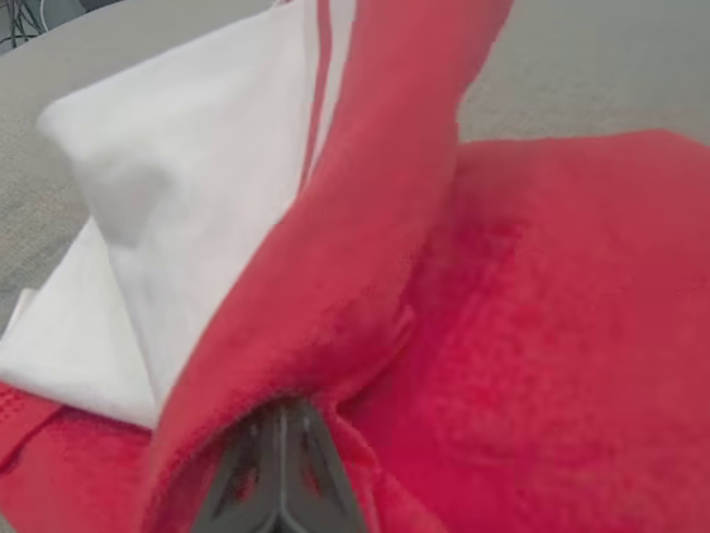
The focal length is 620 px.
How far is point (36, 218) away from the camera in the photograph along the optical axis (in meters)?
0.260

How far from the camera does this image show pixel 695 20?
0.286 metres

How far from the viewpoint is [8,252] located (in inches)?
9.69

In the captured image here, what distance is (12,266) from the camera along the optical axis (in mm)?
237

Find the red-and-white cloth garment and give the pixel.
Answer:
[665, 366]

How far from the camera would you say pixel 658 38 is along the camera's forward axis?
0.916 feet

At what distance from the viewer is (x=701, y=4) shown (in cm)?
29.9

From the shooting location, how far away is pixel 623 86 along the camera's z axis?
0.833ft

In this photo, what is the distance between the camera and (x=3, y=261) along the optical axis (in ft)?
0.797
